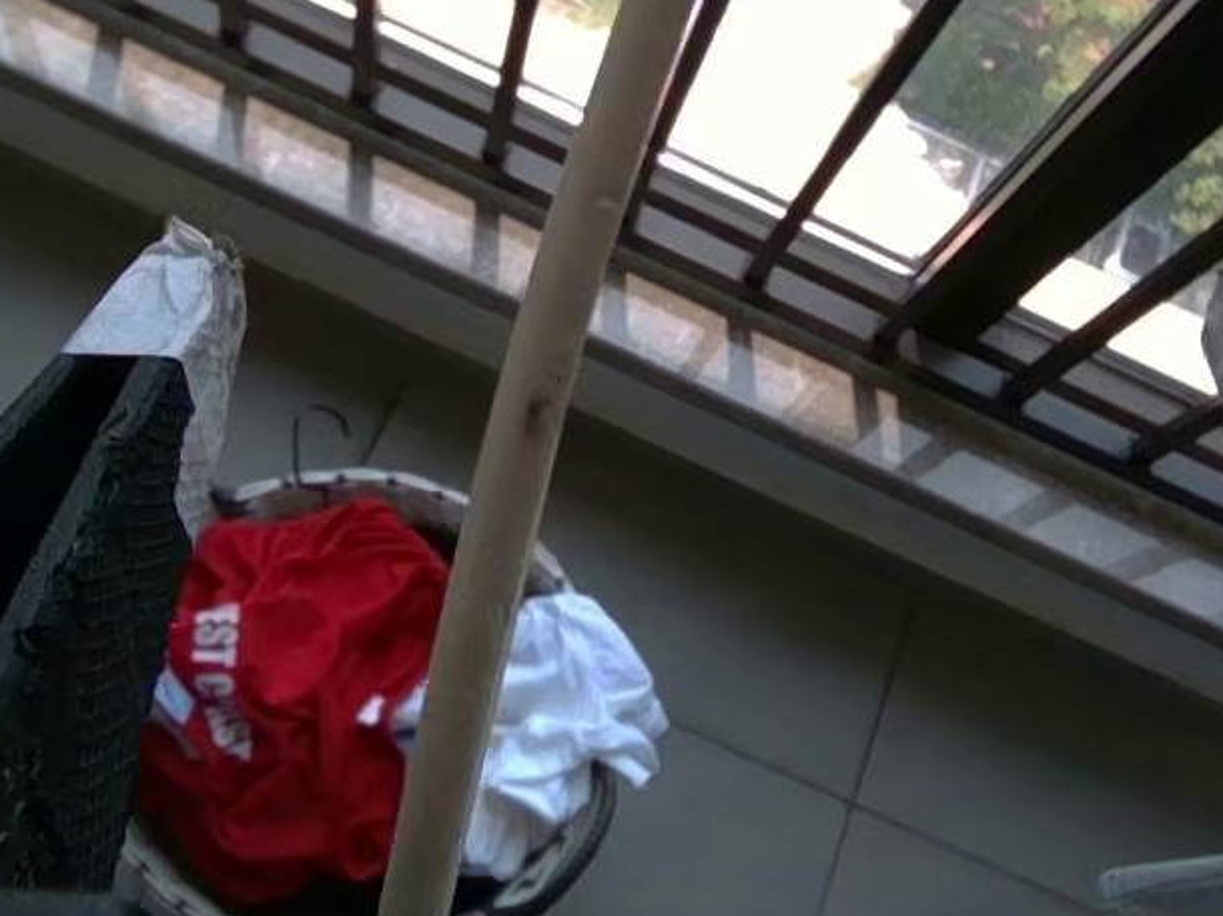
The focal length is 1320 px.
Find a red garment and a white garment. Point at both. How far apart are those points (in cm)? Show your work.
Red garment: pixel (313, 588), depth ≈ 93.0 cm
White garment: pixel (582, 712), depth ≈ 92.9 cm
Offset in the image plane ≈ 21.0 cm
Depth offset = 93.0 - 92.9 = 0.1 cm
Distance = √(offset in the image plane² + depth offset²) = √(21.0² + 0.1²) = 21.0 cm
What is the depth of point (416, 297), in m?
1.23
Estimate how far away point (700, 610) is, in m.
1.32
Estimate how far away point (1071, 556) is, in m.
1.12
